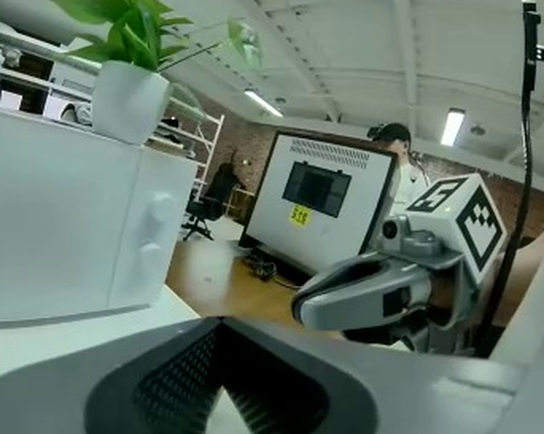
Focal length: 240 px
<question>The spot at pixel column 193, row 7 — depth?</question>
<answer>approx. 232.4 cm</answer>
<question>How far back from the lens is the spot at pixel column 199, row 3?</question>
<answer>approx. 225.4 cm</answer>
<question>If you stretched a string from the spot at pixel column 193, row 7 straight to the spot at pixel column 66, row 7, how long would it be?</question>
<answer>approx. 333.2 cm</answer>
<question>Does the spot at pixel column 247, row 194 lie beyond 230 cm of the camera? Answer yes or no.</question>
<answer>yes</answer>
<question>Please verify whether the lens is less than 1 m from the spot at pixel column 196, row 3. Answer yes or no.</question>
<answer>no</answer>
